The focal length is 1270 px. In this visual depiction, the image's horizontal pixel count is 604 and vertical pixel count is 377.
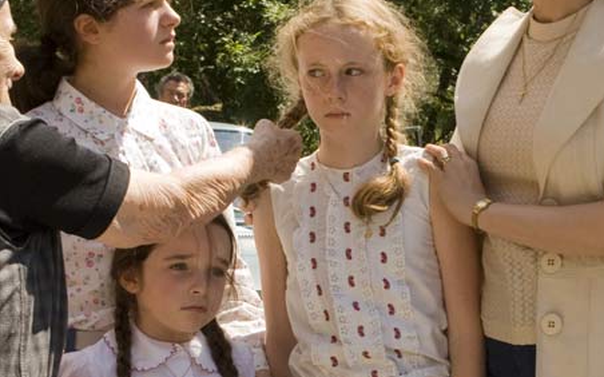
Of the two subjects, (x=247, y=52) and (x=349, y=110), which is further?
(x=247, y=52)

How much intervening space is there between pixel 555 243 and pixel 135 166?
94 cm

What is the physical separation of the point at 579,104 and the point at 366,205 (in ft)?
1.74

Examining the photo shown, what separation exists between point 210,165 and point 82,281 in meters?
0.51

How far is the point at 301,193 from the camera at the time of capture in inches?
117

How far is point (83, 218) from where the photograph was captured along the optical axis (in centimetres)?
226

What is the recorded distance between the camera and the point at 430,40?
15.9m

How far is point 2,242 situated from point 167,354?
2.52 feet

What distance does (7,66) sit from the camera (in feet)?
7.96

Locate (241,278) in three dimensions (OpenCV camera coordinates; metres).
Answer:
(-0.15, 0.22, 3.08)

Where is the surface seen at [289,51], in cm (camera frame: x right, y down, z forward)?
(-3, -33, 307)

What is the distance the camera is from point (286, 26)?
10.1ft

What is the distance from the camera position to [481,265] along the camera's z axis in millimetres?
2833

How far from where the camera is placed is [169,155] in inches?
115

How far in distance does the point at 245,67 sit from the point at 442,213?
12.1 meters

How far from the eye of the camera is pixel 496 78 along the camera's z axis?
9.17ft

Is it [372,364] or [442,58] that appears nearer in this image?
[372,364]

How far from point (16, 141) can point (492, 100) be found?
1.09 metres

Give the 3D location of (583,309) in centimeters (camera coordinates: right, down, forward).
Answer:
(57, 25, 259)

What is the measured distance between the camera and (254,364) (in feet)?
9.86
